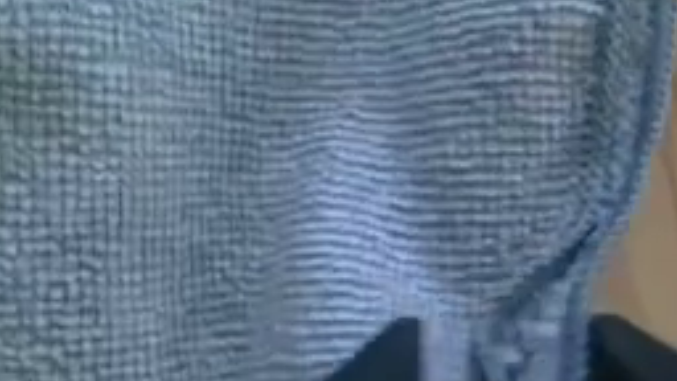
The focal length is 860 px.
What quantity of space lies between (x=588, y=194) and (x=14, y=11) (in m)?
0.086

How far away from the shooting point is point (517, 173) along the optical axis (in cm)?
12.8

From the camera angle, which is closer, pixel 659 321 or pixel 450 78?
pixel 450 78

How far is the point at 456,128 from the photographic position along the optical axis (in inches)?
5.16

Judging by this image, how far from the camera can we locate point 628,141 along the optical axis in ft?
0.431

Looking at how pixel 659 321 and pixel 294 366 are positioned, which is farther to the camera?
pixel 659 321

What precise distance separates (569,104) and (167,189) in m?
0.062

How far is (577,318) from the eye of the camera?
11.7 cm

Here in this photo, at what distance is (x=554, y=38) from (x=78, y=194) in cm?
7.3

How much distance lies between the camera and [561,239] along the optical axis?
0.414 feet

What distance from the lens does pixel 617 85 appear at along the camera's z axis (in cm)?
13.0

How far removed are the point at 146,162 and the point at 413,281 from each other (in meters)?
0.043

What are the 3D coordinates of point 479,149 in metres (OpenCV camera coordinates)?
(0.022, -0.006, 0.130)

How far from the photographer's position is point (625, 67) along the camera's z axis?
0.430 ft

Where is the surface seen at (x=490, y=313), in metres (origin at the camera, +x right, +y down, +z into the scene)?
(0.022, 0.018, 0.122)

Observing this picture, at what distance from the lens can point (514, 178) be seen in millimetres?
128

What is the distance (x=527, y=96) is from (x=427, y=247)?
2.7 centimetres

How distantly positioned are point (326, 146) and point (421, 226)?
0.020 meters

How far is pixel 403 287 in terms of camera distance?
128 mm

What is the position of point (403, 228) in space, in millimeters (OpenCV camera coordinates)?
(10, 6, 132)
